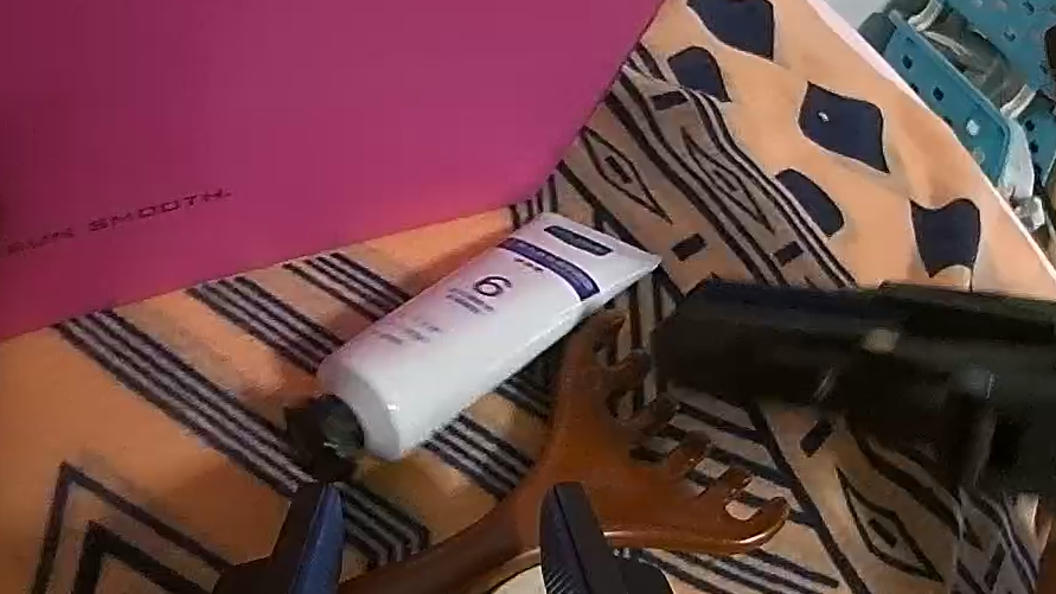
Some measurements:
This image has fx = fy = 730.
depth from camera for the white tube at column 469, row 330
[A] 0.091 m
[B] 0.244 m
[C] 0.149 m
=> [C] 0.149 m
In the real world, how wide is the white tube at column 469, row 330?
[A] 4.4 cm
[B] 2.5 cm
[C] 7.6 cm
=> [B] 2.5 cm
